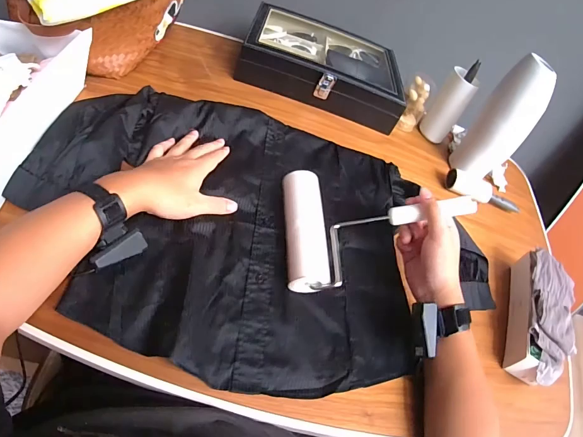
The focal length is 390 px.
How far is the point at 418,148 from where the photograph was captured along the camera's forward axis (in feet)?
2.542

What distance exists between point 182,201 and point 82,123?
0.666 feet

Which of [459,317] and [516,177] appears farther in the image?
[516,177]

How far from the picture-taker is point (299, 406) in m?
0.396

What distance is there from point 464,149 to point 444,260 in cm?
37.6

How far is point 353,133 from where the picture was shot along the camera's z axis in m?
0.699

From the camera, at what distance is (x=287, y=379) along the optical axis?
0.408 m

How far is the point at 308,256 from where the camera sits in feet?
1.547

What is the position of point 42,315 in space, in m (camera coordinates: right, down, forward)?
(-0.260, 0.110, 0.343)

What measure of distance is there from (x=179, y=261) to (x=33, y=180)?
0.220 metres

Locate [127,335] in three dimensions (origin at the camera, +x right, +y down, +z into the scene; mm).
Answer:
(-169, 127, 372)

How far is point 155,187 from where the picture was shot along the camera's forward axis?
0.422 m

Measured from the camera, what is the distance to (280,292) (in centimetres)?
47.6

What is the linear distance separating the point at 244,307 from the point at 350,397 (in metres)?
0.170

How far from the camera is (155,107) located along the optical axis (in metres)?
0.545

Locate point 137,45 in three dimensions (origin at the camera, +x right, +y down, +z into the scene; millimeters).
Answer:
(-259, -305, 590)

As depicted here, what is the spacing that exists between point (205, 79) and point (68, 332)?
496 millimetres

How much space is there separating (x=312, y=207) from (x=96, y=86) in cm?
41.2

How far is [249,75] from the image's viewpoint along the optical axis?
2.256ft
